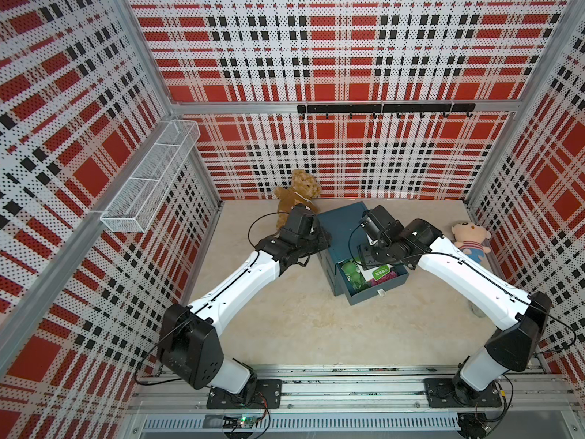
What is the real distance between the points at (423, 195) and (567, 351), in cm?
75.1
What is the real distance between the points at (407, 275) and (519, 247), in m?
0.506
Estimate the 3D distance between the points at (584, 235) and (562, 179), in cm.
17.5
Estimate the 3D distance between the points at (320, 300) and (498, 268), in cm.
72.3
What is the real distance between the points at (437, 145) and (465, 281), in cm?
76.1
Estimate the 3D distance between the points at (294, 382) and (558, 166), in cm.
100.8
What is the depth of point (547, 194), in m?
0.835
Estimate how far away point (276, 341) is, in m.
0.857
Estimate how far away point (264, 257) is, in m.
0.558
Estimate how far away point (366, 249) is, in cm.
68.0
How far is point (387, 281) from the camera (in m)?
0.735
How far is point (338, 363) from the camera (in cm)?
80.5
